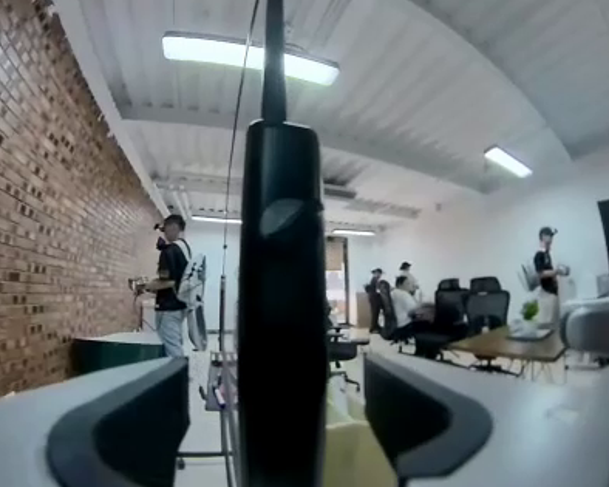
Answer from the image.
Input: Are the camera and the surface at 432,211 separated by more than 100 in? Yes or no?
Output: Yes.
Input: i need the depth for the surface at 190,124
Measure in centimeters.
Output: 186.3 cm.
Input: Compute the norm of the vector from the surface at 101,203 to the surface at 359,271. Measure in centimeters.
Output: 410.9 cm.
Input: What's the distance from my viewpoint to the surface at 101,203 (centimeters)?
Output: 144.4 cm.
